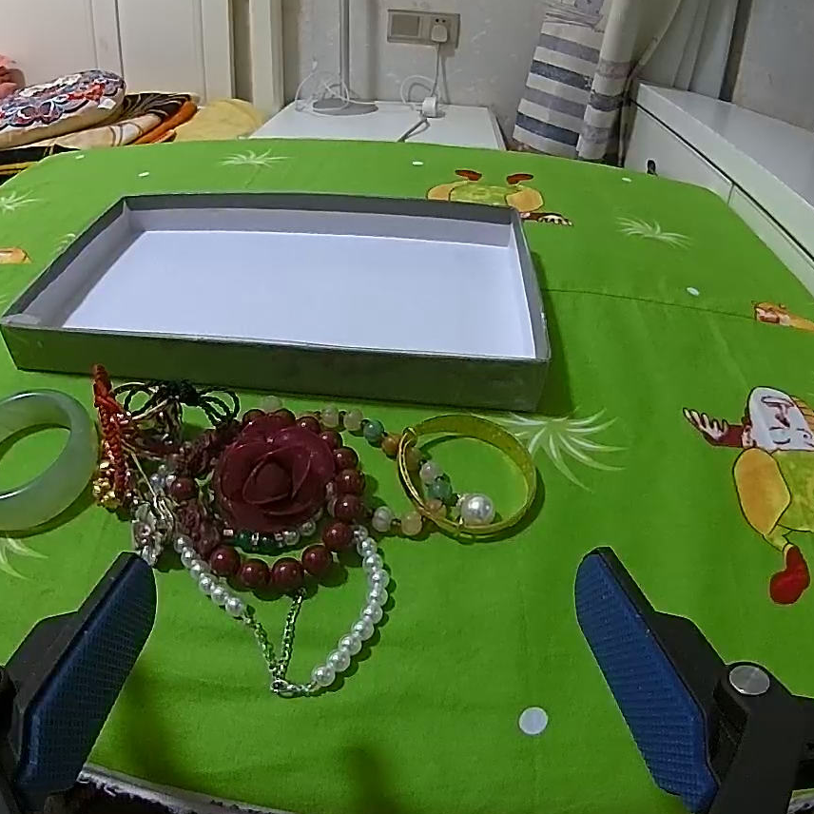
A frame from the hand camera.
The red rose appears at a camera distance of 0.213m.
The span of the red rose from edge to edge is 0.042m.
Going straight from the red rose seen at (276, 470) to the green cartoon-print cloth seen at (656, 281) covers 0.312m.
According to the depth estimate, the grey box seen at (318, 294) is 0.348m from the camera.
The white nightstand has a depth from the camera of 1.169m.
